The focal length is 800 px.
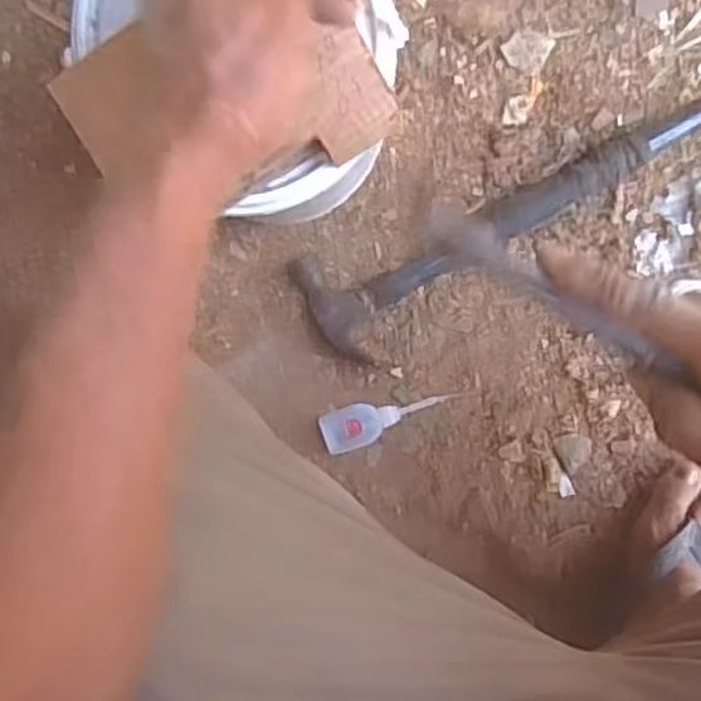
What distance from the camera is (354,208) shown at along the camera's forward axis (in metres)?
0.663

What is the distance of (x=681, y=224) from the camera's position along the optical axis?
2.131ft

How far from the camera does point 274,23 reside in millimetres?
309

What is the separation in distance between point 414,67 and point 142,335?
41.6 centimetres

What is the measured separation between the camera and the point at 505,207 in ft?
2.153

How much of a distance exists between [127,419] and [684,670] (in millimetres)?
281

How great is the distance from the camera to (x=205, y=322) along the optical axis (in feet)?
2.165

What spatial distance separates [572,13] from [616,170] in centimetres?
12.8

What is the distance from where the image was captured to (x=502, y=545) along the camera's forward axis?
65.8 centimetres

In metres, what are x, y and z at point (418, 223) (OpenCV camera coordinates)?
(0.056, -0.098, 0.665)

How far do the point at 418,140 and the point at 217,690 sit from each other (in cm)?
46.1

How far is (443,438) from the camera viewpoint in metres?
0.663

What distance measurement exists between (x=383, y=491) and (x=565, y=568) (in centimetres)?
16.5

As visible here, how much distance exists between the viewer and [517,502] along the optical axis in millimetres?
661

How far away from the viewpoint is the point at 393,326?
66.2cm

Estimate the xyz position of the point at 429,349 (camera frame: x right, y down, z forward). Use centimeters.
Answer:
(6.7, 0.3, 66.8)

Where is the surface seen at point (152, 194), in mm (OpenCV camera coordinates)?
(-73, -56, 308)
